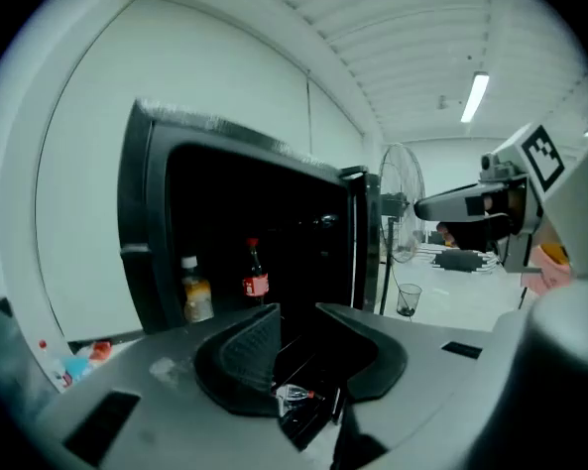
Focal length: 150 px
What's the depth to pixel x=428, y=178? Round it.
2.2 m.
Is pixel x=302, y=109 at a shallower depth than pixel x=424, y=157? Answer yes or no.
Yes.
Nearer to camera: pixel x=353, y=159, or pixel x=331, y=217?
Pixel x=331, y=217.
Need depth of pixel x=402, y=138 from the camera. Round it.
2.3 m.
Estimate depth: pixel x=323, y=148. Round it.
1.3 m.
